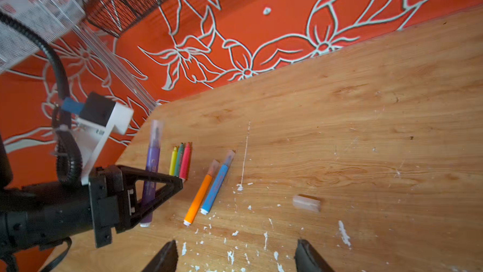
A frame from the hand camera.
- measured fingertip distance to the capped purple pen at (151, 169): 0.185 meters
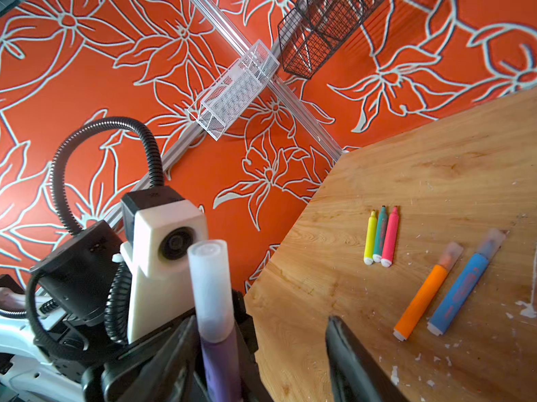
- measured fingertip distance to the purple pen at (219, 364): 0.021 meters
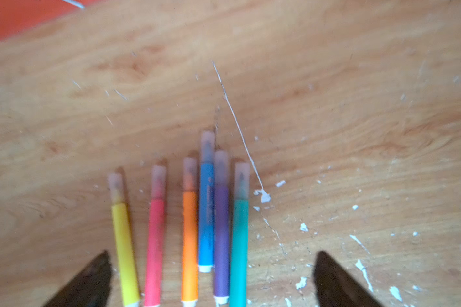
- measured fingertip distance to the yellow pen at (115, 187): 0.199 meters
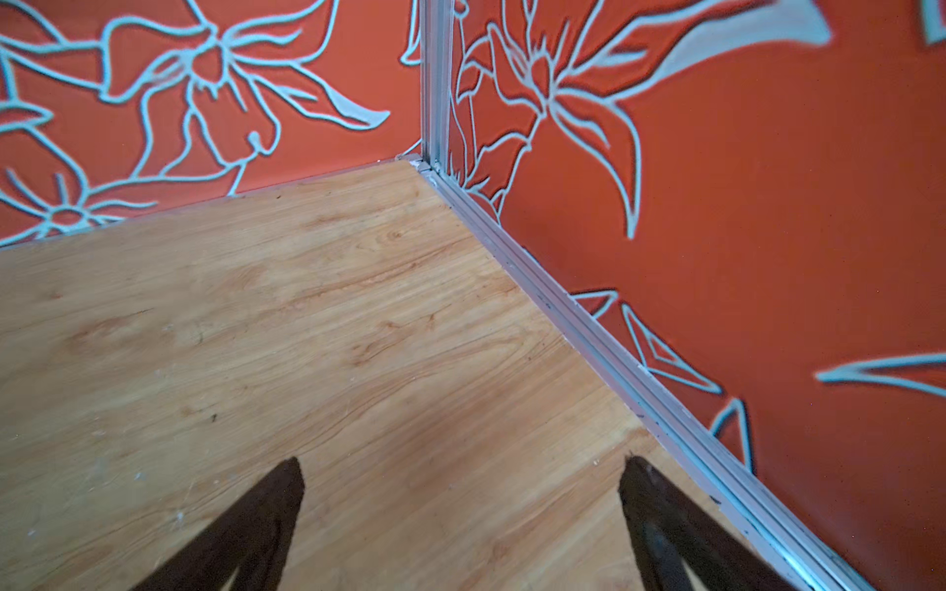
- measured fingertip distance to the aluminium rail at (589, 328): 0.324 meters
